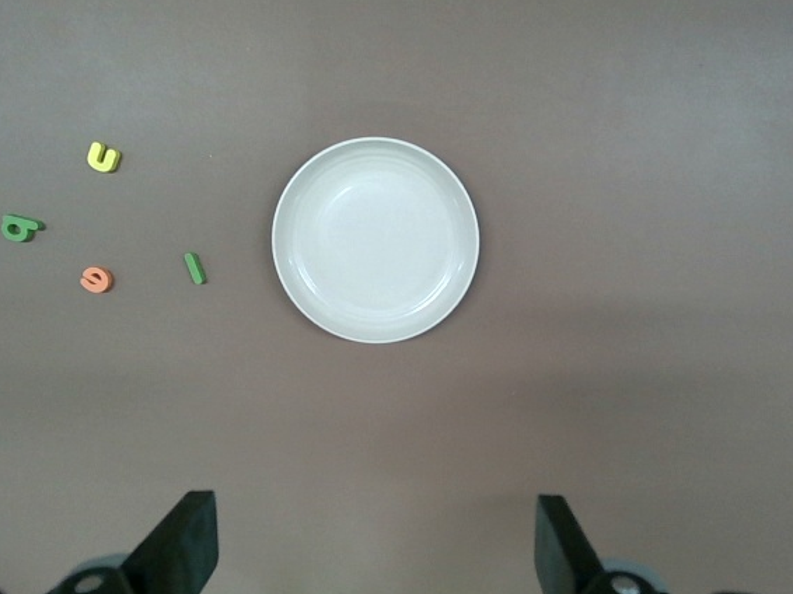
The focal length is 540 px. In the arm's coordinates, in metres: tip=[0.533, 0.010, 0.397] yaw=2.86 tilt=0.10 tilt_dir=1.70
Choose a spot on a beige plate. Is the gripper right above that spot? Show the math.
Beige plate: at (374, 241)
Spot straight below the gripper: (385, 286)
Error right in the image ~ -0.010 m
Error up in the image ~ 0.045 m
Image right, in the arm's axes = (cos(yaw), sin(yaw)) = (cos(2.86), sin(2.86)) = (-0.961, 0.278)
Image up, in the arm's axes = (-sin(yaw), cos(yaw)) = (-0.278, -0.961)
Move = error right * image right + error up * image up = -0.010 * (-0.961, 0.278) + 0.045 * (-0.278, -0.961) = (-0.003, -0.046) m
Goal = tip + move = (0.533, 0.010) + (-0.003, -0.046) = (0.530, -0.036) m
Length of the move = sqrt((-0.003)**2 + (-0.046)**2) = 0.046 m
Lined up (within 0.02 m)? 0.046 >= 0.02, so no
